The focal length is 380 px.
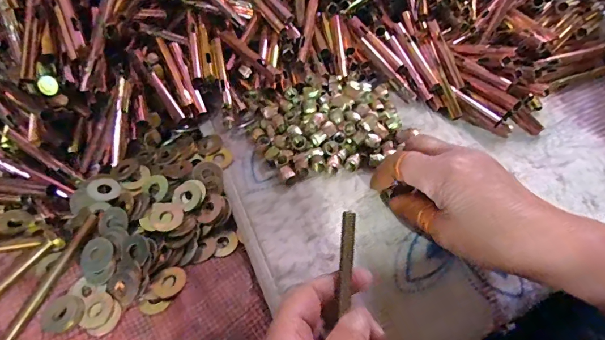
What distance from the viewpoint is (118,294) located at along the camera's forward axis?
27.2 cm

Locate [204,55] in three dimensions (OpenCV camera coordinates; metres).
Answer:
(-0.097, -0.113, 0.376)

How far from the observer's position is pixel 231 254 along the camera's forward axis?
0.956ft

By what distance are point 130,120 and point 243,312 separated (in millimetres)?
191

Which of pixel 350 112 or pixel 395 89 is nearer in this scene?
pixel 350 112

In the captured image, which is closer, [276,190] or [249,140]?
[276,190]

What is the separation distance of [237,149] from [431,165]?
0.560 ft

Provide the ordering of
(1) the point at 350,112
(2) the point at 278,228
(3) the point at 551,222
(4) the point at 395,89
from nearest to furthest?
(3) the point at 551,222
(2) the point at 278,228
(1) the point at 350,112
(4) the point at 395,89

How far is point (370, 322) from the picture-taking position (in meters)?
0.222

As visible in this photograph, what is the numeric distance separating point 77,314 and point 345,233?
19.4 cm

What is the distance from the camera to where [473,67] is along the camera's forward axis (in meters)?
0.388

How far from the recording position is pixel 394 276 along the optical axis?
276mm

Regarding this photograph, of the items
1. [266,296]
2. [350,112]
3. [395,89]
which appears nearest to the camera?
[266,296]

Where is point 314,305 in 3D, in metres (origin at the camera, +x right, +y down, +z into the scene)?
(0.007, 0.080, 0.224)

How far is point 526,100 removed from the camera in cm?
38.2

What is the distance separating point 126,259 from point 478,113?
1.099 feet

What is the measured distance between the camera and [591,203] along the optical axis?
0.321 metres

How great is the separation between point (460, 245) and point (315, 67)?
0.228 meters

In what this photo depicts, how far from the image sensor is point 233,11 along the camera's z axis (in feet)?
1.326

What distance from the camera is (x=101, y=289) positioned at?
274 mm

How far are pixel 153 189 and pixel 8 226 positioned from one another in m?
0.117

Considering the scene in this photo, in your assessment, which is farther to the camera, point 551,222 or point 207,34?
point 207,34

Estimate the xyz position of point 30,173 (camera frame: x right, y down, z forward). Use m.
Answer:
(-0.224, 0.003, 0.314)
